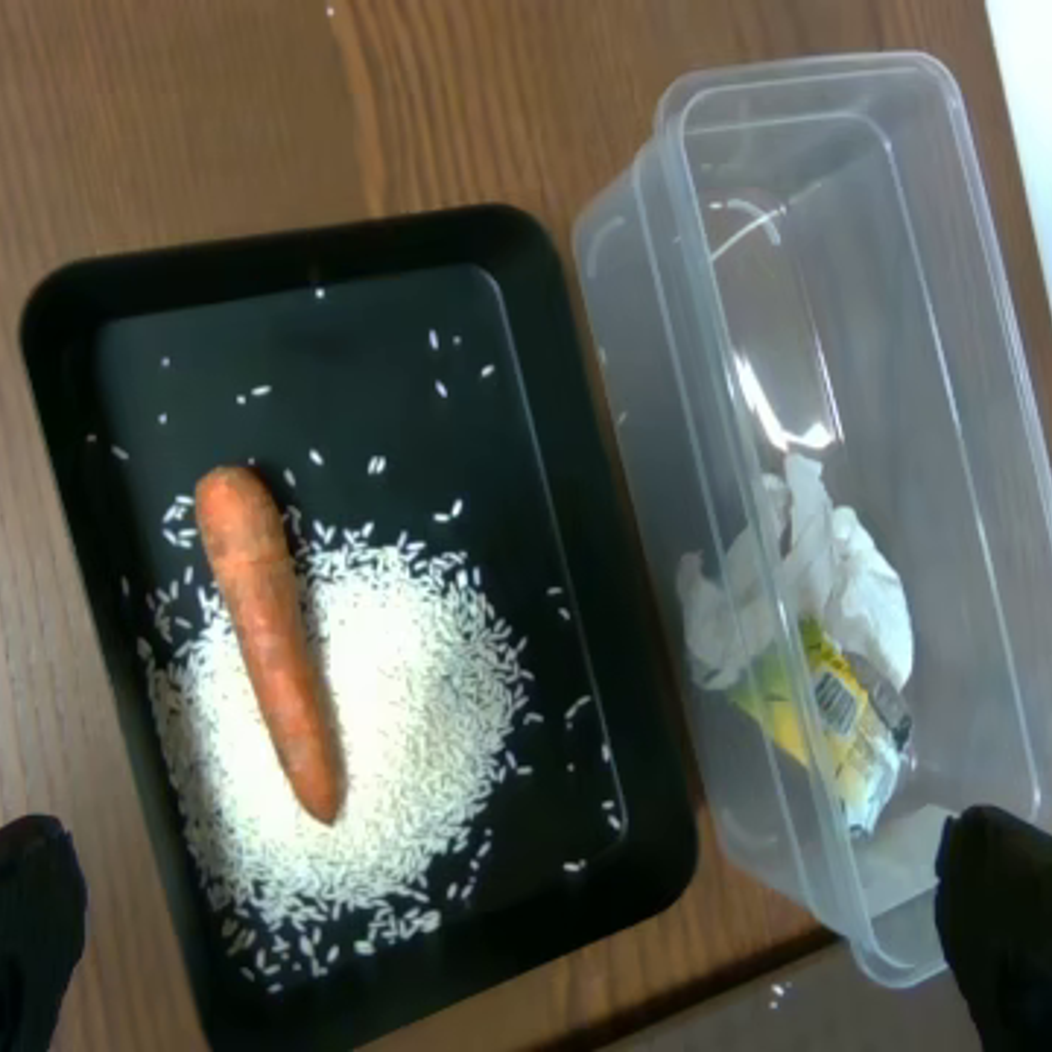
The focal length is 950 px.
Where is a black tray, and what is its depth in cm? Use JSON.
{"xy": [308, 311], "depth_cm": 35.7}
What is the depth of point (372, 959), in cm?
35.5
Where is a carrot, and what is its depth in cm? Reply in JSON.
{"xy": [244, 539], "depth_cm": 32.0}
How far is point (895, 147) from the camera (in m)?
0.375
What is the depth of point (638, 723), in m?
0.386
